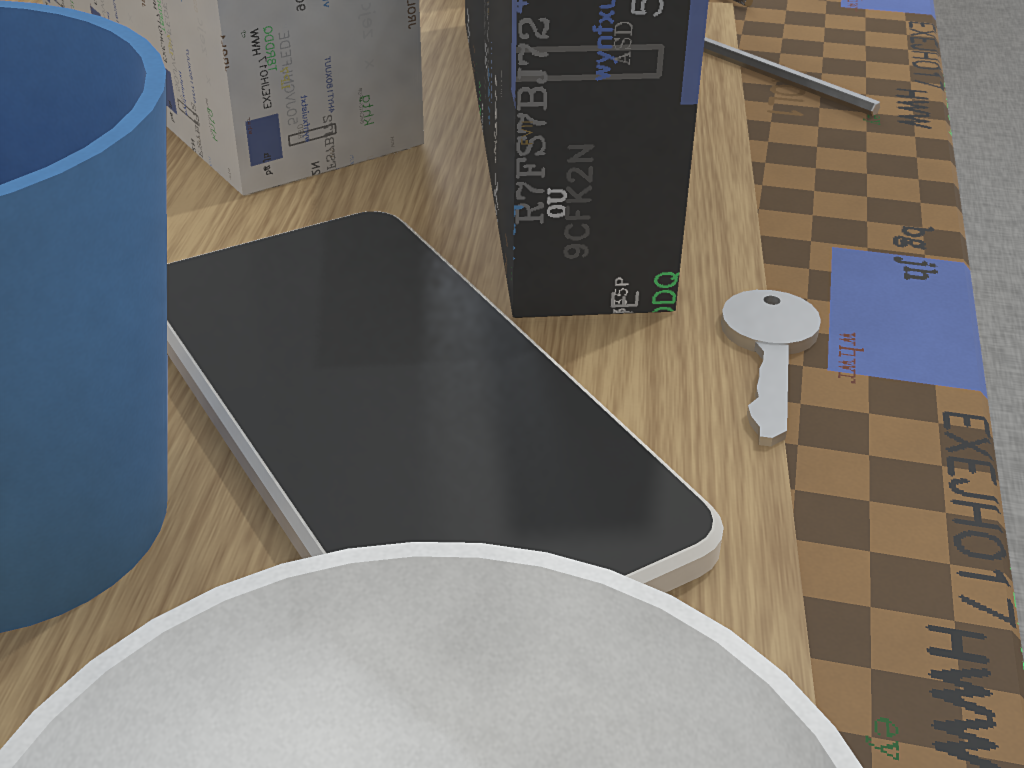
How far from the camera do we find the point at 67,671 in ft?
0.67

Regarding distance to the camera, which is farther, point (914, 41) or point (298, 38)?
point (914, 41)

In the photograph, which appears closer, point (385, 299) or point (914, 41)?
point (385, 299)

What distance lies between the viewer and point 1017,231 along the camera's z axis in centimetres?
178.0

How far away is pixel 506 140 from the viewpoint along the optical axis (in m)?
0.29

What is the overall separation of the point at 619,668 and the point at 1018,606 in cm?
113.3

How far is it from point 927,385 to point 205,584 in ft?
0.52

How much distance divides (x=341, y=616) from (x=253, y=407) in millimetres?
81

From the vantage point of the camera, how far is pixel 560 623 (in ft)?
0.58

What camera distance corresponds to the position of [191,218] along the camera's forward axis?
12.94 inches

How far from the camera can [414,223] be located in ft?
1.08

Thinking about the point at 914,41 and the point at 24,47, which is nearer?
the point at 24,47

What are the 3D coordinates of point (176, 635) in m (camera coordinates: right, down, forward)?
(-0.045, 0.034, 0.167)

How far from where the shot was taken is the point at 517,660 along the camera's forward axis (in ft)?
0.59

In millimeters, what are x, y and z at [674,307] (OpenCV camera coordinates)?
(38, -18, 293)

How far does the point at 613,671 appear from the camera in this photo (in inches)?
6.93

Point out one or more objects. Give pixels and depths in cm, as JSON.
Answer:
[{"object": "key", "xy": [773, 341], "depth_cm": 27.9}]

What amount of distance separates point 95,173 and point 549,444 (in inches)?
4.09
